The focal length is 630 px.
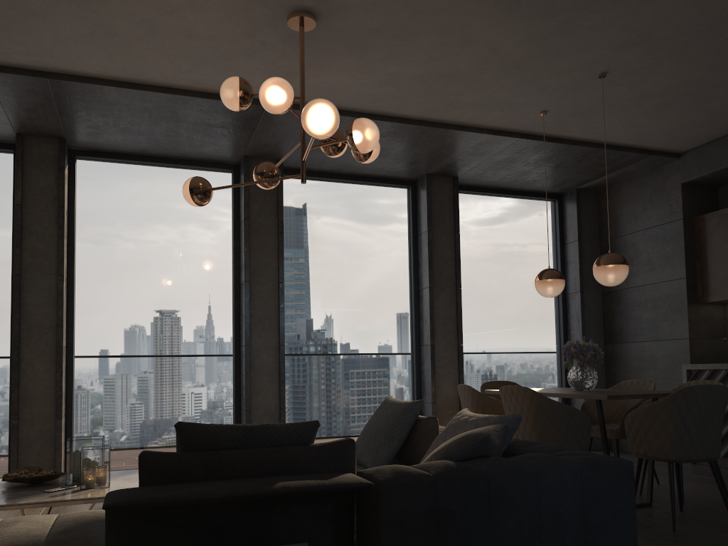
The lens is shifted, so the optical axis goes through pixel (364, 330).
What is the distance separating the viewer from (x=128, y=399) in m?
5.74

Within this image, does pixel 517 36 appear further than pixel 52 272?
No

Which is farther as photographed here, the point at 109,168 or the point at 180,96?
the point at 109,168

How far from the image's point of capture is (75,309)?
5.65 metres

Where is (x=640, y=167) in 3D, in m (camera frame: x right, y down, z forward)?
(2.87, -1.70, 6.53)

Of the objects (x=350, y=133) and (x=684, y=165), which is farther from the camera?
(x=684, y=165)

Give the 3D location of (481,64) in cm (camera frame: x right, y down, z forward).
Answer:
(82, -185, 436)

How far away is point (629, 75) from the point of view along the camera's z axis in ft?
15.0

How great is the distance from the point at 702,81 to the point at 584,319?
304 cm

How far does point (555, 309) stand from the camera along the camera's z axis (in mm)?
7409

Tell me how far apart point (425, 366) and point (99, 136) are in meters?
3.76

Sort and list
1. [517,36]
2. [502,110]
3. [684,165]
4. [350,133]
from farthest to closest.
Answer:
[684,165] → [502,110] → [517,36] → [350,133]

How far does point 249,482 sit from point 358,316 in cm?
450

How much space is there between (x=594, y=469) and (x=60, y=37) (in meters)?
3.94

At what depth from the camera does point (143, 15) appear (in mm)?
3691

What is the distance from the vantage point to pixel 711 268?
610 centimetres

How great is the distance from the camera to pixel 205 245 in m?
6.07

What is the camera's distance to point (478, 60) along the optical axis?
14.1 feet

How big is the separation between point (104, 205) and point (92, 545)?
432 cm

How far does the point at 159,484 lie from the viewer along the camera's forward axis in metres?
2.12

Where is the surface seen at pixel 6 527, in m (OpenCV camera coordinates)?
(-1.36, 0.75, 2.38)

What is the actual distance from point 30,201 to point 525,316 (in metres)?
5.17

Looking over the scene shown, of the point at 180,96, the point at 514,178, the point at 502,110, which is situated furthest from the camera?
the point at 514,178
